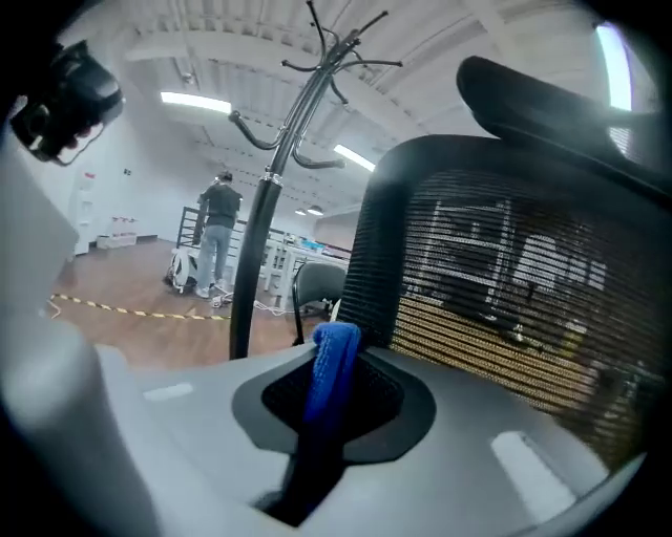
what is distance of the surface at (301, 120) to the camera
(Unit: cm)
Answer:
29.1 cm, roughly.
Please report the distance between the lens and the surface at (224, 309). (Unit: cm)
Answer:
142.7 cm or so.
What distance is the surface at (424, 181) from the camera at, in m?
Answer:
The depth is 0.142 m.
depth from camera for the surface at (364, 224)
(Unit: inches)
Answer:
Somewhere near 5.8 in.
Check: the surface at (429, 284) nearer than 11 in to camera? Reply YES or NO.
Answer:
YES
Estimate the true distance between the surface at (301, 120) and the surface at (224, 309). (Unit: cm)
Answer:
That's roughly 178.0 cm.
